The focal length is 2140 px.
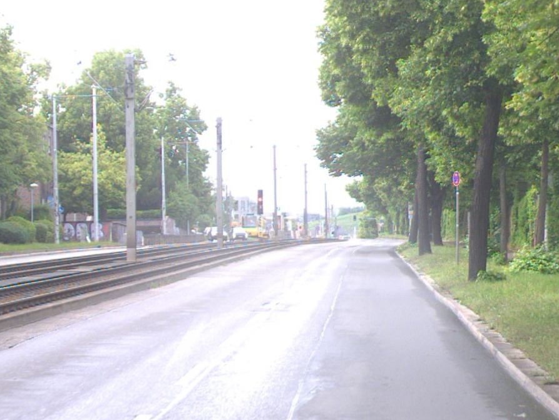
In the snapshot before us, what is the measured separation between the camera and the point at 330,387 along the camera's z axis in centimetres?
1943

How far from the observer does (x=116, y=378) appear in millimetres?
19937

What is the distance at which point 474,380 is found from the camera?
20056 mm

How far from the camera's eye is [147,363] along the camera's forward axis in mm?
21474

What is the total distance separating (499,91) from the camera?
43571mm

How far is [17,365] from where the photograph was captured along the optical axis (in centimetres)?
2118

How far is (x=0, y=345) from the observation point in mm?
24414

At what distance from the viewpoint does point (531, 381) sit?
1995 cm
